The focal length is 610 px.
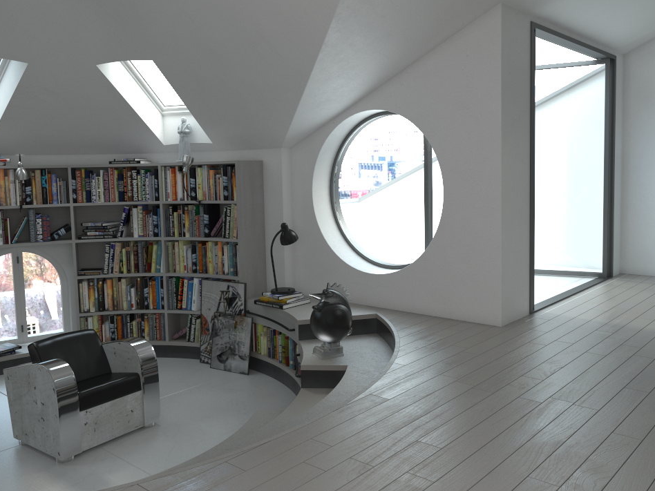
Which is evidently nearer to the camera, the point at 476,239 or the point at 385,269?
the point at 476,239

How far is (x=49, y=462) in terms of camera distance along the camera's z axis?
4.23 meters

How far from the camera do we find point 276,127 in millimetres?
5610

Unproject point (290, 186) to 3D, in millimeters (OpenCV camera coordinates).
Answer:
(-369, -588, 6109)

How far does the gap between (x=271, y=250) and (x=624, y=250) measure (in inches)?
161

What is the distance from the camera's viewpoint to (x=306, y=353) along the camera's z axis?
4796 millimetres

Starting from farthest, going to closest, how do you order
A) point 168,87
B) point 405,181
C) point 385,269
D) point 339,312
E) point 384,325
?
point 405,181 → point 168,87 → point 385,269 → point 384,325 → point 339,312

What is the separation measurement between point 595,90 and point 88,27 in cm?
2588

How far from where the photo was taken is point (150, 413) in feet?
15.5

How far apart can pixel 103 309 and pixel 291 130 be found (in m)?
2.81

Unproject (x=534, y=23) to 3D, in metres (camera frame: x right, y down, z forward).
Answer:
(1.68, -1.80, 4.90)

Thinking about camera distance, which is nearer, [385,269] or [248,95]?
[248,95]

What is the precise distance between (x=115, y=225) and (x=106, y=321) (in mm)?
1036

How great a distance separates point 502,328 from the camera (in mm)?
4716

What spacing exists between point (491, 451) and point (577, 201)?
26.6 metres

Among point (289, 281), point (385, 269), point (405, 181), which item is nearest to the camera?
point (385, 269)

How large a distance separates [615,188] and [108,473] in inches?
226

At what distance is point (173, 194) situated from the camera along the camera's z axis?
6344 millimetres

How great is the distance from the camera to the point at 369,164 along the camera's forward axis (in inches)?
1405

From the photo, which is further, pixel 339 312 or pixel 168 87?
pixel 168 87

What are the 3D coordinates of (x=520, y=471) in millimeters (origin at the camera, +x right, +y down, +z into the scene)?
(781, 913, 2504)

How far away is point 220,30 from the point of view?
448 centimetres

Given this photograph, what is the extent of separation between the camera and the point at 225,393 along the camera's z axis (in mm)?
5452
